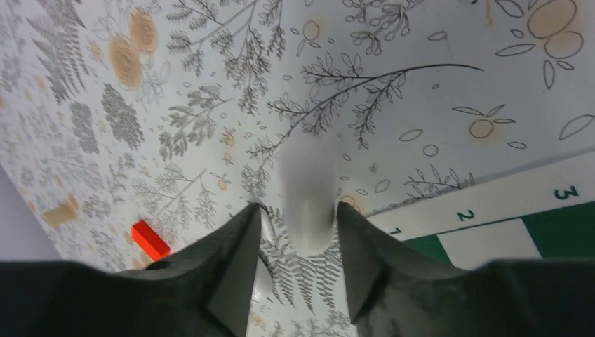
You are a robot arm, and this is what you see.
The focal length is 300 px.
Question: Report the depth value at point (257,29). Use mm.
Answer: 165 mm

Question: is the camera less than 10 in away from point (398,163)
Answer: yes

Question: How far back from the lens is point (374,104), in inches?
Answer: 6 in

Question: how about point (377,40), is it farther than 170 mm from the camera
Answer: no

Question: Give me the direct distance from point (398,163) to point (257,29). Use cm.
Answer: 10 cm

